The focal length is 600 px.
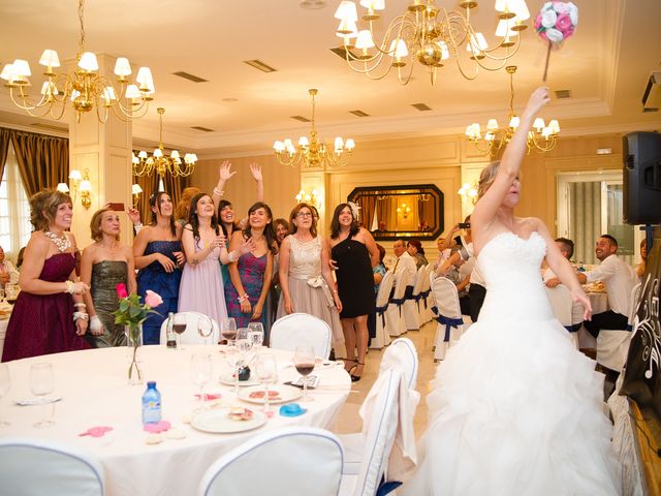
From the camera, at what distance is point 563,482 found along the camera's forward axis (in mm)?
2418

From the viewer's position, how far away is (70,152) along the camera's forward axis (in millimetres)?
7223

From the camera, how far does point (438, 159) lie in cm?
1233

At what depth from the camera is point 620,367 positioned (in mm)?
5215

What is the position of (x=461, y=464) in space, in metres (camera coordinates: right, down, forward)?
(0.55, 0.91, 2.53)

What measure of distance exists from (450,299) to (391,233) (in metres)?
7.33

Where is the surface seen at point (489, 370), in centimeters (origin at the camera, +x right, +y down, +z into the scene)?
(70, 54, 265)

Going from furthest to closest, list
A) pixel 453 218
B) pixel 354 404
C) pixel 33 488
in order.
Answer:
pixel 453 218 → pixel 354 404 → pixel 33 488

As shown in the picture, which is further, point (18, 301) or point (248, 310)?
point (248, 310)

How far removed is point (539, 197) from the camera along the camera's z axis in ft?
39.4

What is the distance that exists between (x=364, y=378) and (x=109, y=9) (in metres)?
4.29

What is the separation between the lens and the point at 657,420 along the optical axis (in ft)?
7.81

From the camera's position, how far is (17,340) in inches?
156

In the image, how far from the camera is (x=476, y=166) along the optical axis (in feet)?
38.4

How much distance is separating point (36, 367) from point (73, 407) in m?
0.23

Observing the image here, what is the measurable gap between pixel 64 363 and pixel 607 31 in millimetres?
6138

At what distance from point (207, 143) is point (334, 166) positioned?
2.83 m

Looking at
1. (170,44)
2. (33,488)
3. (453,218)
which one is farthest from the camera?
(453,218)

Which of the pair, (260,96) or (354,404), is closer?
(354,404)

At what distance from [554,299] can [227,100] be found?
639cm

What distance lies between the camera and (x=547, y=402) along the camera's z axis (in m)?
2.54

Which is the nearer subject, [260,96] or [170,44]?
[170,44]

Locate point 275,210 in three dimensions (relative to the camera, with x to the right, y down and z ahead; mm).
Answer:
(-1271, -867, 13836)
